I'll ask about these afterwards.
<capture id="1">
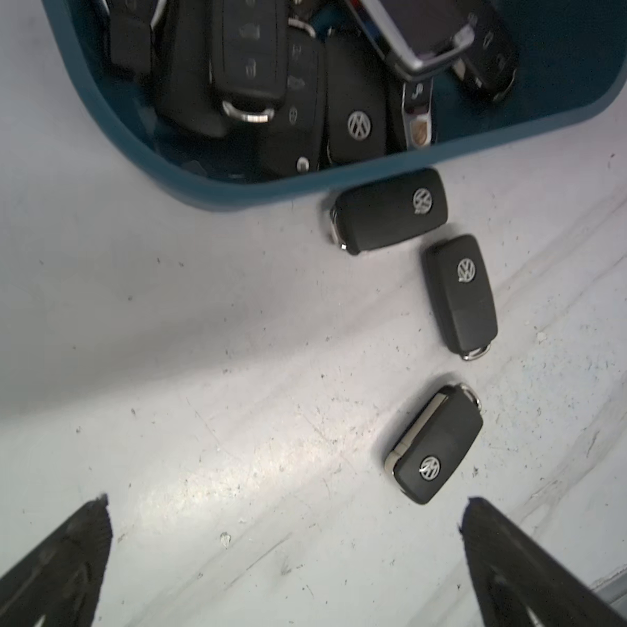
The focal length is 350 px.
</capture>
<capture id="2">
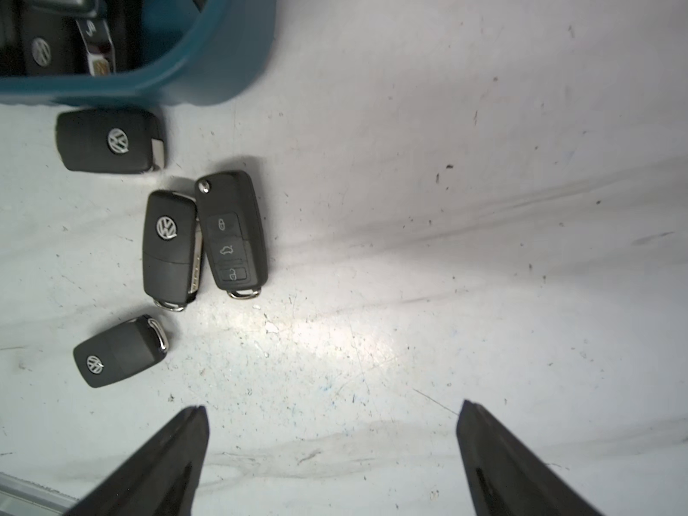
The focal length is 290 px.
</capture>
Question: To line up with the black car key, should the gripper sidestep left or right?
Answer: left

